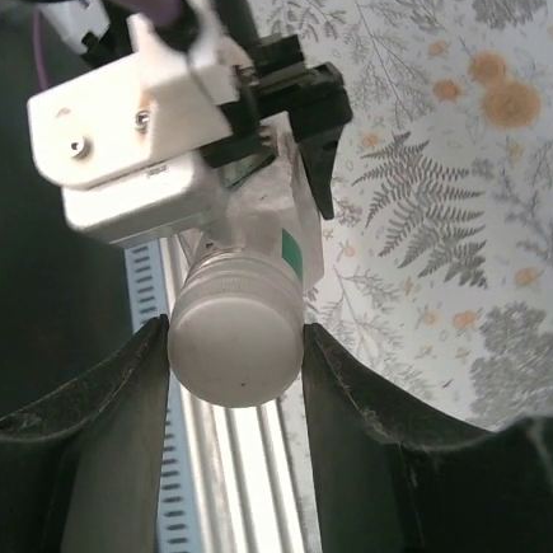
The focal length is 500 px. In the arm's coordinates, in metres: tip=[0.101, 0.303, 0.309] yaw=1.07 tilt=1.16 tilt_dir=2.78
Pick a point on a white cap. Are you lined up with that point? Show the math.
White cap: pixel (232, 332)
Spot straight below the gripper: (238, 330)
Offset right in the image ≈ 0.002 m
Offset up in the image ≈ -0.002 m
Image right, in the arm's axes = (cos(yaw), sin(yaw)) = (cos(1.07), sin(1.07)) = (0.480, 0.877)
Image up, in the arm's axes = (-sin(yaw), cos(yaw)) = (-0.877, 0.480)
Move = offset right × image right + offset up × image up = 0.002 × (0.480, 0.877) + (-0.002) × (-0.877, 0.480) = (0.003, 0.001) m
New position = tip + move = (0.101, 0.303) + (0.003, 0.001) = (0.104, 0.304) m
Distance to move = √(0.003² + 0.001²) = 0.003 m
Lined up (within 0.02 m)? 0.003 < 0.02, so yes
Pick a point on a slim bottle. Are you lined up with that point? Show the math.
Slim bottle: pixel (282, 233)
Spot straight below the gripper: (238, 330)
Offset right in the image ≈ 0.007 m
Offset up in the image ≈ 0.039 m
Image right, in the arm's axes = (cos(yaw), sin(yaw)) = (cos(1.07), sin(1.07)) = (0.480, 0.877)
Image up, in the arm's axes = (-sin(yaw), cos(yaw)) = (-0.877, 0.480)
Move = offset right × image right + offset up × image up = 0.007 × (0.480, 0.877) + 0.039 × (-0.877, 0.480) = (-0.031, 0.025) m
New position = tip + move = (0.101, 0.303) + (-0.031, 0.025) = (0.070, 0.328) m
Distance to move = √((-0.031)² + 0.025²) = 0.040 m
Lined up (within 0.02 m)? 0.040 ≥ 0.02, so no
